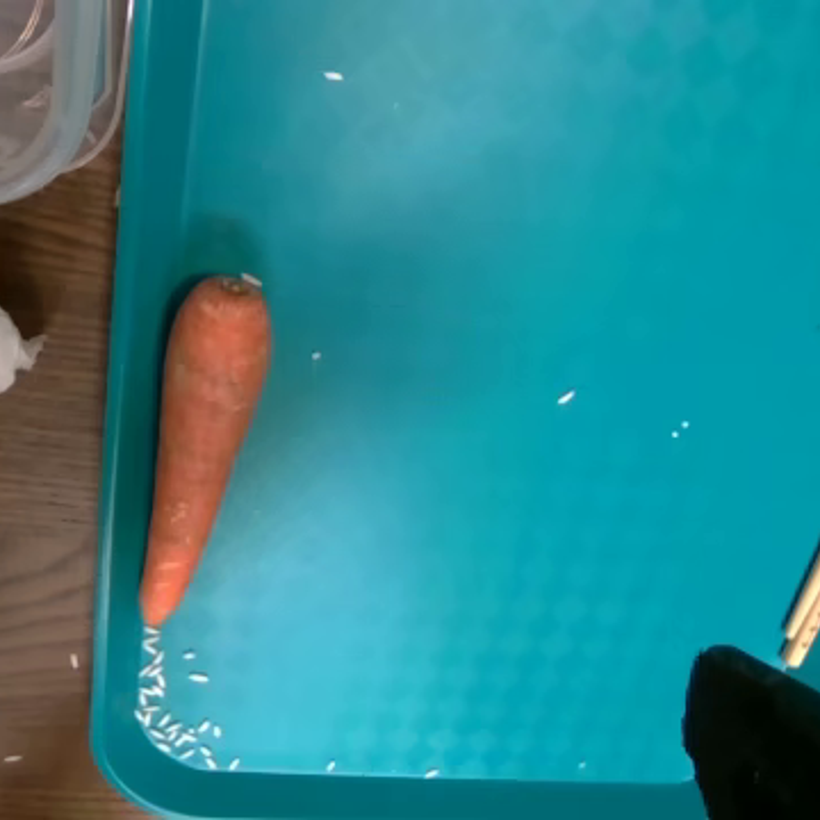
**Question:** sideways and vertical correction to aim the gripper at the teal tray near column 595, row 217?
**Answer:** Right by 0.082 metres, up by 0.025 metres.

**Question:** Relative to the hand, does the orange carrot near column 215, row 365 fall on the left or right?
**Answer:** Left.

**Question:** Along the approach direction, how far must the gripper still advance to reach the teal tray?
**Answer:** 0.164 metres.

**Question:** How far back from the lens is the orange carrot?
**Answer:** 0.209 metres.

